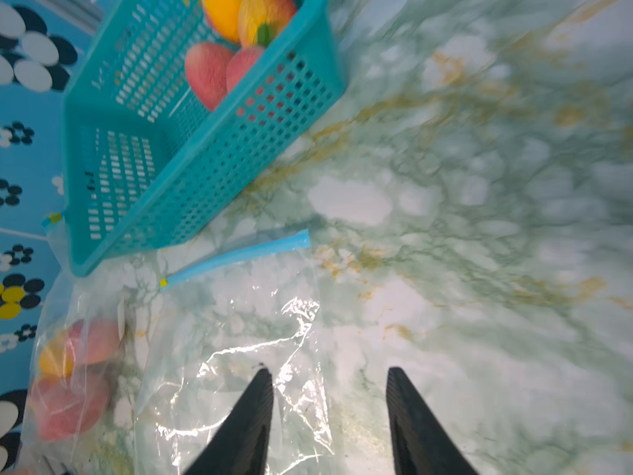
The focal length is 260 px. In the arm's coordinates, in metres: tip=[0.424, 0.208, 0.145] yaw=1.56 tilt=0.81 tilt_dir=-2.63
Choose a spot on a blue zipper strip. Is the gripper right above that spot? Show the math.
Blue zipper strip: at (292, 243)
Spot straight below the gripper: (400, 336)
Error right in the picture: about -0.094 m
Error up in the picture: about 0.073 m
Picture right, in the arm's axes = (cos(yaw), sin(yaw)) = (cos(1.56), sin(1.56)) = (0.011, 1.000)
Picture up, in the arm's axes = (-sin(yaw), cos(yaw)) = (-1.000, 0.011)
Move = error right * picture right + error up * picture up = -0.094 * (0.011, 1.000) + 0.073 * (-1.000, 0.011) = (-0.074, -0.093) m
New position = tip + move = (0.424, 0.208) + (-0.074, -0.093) = (0.350, 0.115) m
Distance to move = sqrt((-0.074)^2 + (-0.093)^2) = 0.119 m
Lined up (within 0.02 m)? 0.119 >= 0.02, so no
